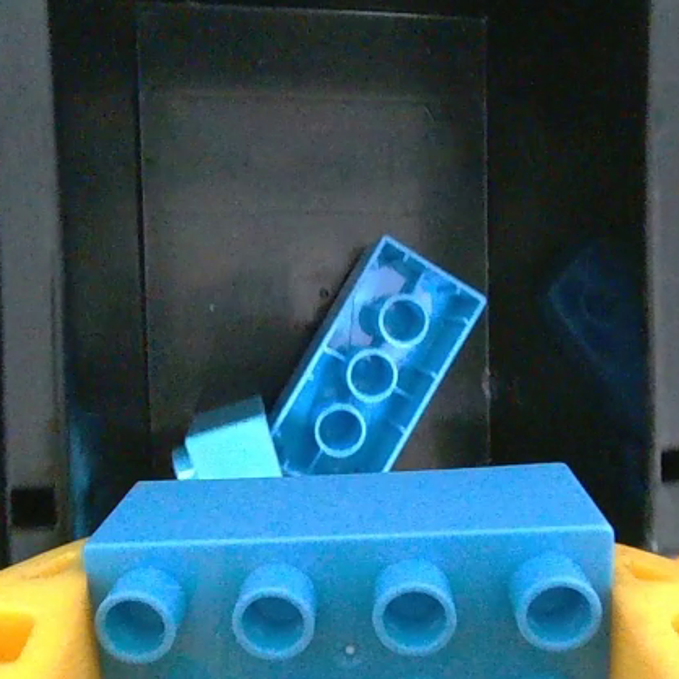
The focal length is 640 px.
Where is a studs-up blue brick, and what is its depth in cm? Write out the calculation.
Location: (429, 598)
Edge pixels: (90, 596), (609, 596)
Apparent size = 609 - 90 = 519 px
True size: about 6.0 cm
Distance = focal length * true size / apparent size = 640 * 6.0 / 519 = 7.4 cm
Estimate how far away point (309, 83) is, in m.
0.176
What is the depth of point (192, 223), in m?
0.174
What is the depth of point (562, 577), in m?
0.066
